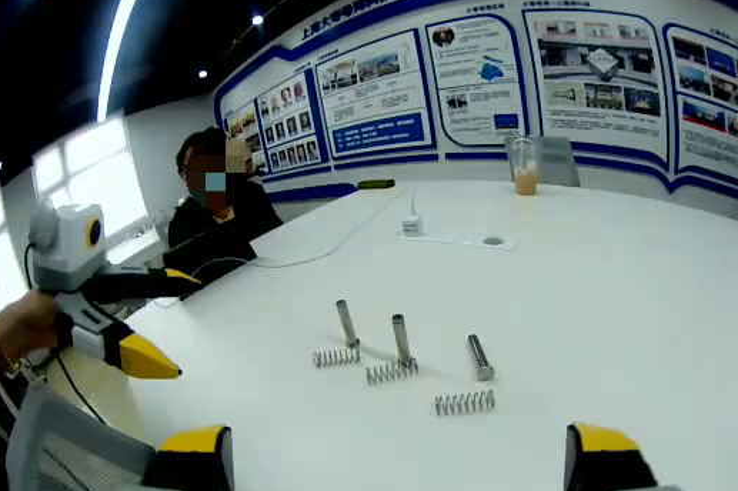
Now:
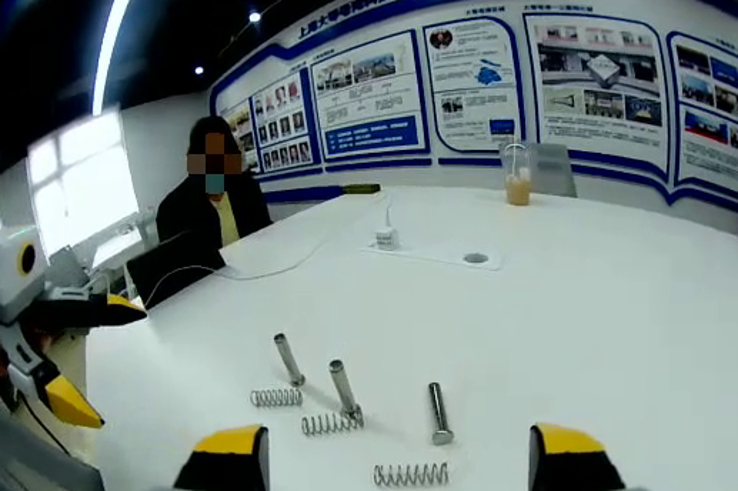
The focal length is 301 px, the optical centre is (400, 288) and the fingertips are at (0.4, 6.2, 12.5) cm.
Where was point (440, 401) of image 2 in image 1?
[479, 348]
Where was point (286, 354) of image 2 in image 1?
[345, 318]
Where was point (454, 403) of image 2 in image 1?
[490, 350]
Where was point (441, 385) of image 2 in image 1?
[478, 336]
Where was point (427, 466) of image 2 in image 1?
[477, 393]
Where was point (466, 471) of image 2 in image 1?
[507, 401]
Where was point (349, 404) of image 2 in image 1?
[405, 355]
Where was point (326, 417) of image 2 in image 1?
[385, 366]
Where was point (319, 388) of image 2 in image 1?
[372, 347]
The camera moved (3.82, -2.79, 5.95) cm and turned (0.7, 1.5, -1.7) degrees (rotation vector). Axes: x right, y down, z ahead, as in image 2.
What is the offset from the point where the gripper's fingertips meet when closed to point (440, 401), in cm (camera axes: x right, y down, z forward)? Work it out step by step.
Match in image 1: (479, 348)
Lens distortion: too large to triangulate
Depth ≈ 23.4 cm
Right of the camera ≈ 3.3 cm
Down from the camera ≈ 9.3 cm
From the fingertips = (right, down, depth) - fingertips = (3.3, 9.3, 23.4) - (0.4, 6.2, 12.5) = (2.9, 3.1, 10.9) cm
Between the fingers? no
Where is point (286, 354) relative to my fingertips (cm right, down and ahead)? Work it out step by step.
Match in image 1: (345, 318)
Lens distortion: too large to triangulate
Depth ≈ 26.0 cm
Right of the camera ≈ -10.6 cm
Down from the camera ≈ 6.1 cm
From the fingertips = (right, down, depth) - fingertips = (-10.6, 6.1, 26.0) - (0.4, 6.2, 12.5) = (-11.0, -0.1, 13.5) cm
Between the fingers? no
